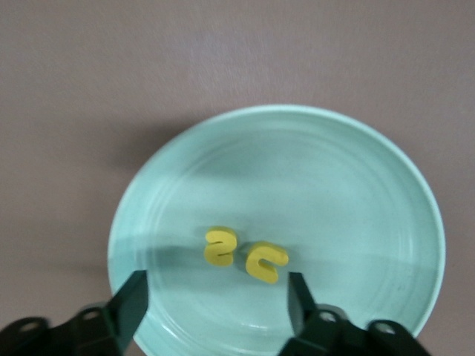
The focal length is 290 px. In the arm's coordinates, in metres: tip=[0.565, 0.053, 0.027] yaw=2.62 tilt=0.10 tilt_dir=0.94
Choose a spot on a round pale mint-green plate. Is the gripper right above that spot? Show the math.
Round pale mint-green plate: pixel (334, 164)
Where the gripper would land: (222, 263)
Gap right in the image ≈ 0.069 m
Gap up in the image ≈ 0.064 m
Image right, in the arm's axes = (cos(yaw), sin(yaw)) = (cos(2.62), sin(2.62)) = (-0.867, 0.498)
Image up, in the arm's axes = (-sin(yaw), cos(yaw)) = (-0.498, -0.867)
Move = gap right * image right + gap up * image up = 0.069 * (-0.867, 0.498) + 0.064 * (-0.498, -0.867) = (-0.092, -0.021) m
Target = tip + move = (0.565, 0.053) + (-0.092, -0.021) = (0.473, 0.032) m
Length of the move = sqrt((-0.092)^2 + (-0.021)^2) = 0.094 m
Lined up (within 0.02 m)? 0.094 >= 0.02, so no
